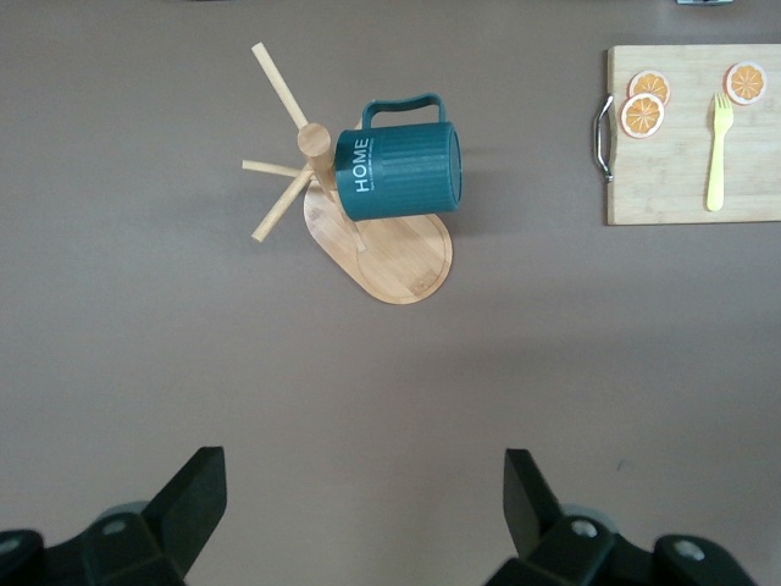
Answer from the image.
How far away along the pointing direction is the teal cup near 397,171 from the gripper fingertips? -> about 9.3 inches
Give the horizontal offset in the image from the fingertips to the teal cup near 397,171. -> right: 0.5 inches
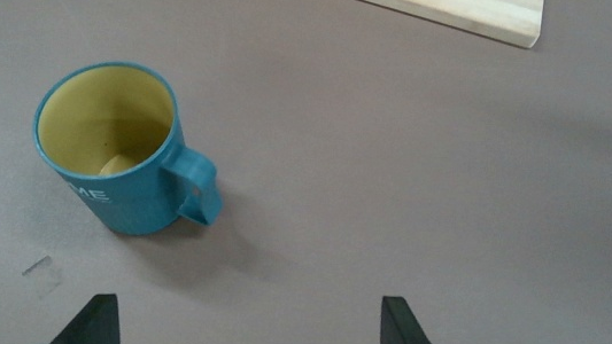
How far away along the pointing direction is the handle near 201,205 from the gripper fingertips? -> about 4.6 inches
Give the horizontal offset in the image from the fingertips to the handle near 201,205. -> left: 1.5 inches
